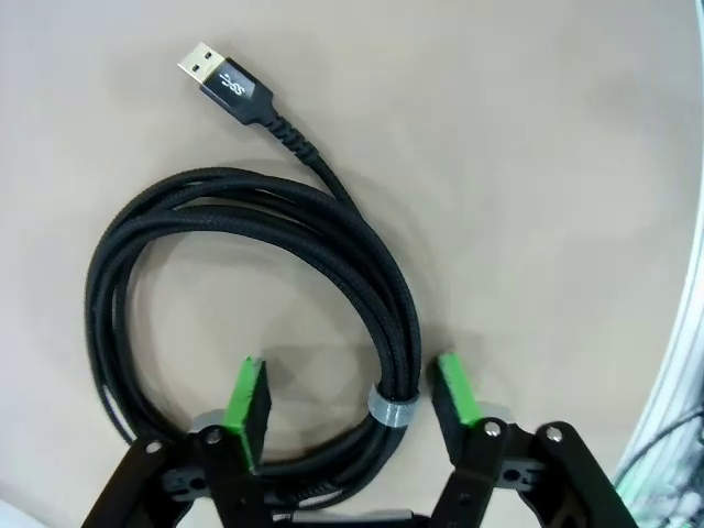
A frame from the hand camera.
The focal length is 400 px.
| measured depth of point [318, 296] | 14.2 centimeters |
| measured depth of point [175, 406] | 15.9 centimeters |
| measured depth of point [513, 37] | 11.3 centimeters |
| measured depth of point [333, 366] | 14.9 centimeters |
